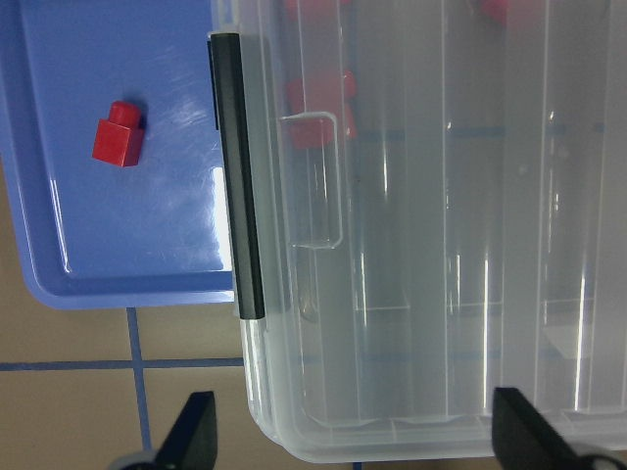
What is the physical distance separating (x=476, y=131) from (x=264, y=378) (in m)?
0.294

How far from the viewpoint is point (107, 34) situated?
16.32 inches

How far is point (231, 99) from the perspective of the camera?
0.259 meters

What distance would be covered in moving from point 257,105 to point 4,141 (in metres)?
0.287

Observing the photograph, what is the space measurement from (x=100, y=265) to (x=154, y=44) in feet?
0.727

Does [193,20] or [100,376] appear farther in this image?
[100,376]

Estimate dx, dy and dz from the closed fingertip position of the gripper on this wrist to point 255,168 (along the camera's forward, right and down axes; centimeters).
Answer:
(11.1, -4.9, -9.8)

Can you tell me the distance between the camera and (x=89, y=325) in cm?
47.4

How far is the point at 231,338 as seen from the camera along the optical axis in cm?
47.5

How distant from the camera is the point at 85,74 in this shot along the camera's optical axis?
1.385ft

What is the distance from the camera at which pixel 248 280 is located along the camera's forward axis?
0.921 ft

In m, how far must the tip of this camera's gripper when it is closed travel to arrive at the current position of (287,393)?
0.176

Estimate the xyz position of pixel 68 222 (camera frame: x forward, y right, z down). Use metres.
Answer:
(0.451, -0.247, -0.014)

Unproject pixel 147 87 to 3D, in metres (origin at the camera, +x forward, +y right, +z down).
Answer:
(0.424, -0.157, -0.139)

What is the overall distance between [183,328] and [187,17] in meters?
0.302

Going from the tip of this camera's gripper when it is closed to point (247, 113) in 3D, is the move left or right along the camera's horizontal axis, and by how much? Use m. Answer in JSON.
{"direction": "left", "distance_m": 0.052}

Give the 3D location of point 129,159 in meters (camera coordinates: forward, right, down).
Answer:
(0.419, -0.172, -0.072)

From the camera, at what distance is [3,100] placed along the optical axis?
0.403 metres

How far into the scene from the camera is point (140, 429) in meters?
0.500

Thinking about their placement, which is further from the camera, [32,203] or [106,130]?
[32,203]

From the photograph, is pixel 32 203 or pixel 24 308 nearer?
pixel 32 203

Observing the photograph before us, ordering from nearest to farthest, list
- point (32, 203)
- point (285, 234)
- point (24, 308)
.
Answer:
point (285, 234)
point (32, 203)
point (24, 308)

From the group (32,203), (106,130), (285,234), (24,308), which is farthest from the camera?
(24,308)

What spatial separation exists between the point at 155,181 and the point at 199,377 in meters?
0.211

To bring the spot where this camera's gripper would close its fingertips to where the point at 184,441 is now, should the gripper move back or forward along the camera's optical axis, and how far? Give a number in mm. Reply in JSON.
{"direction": "back", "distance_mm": 44}

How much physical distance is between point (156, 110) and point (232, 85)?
0.202 metres

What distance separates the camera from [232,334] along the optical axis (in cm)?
47.4
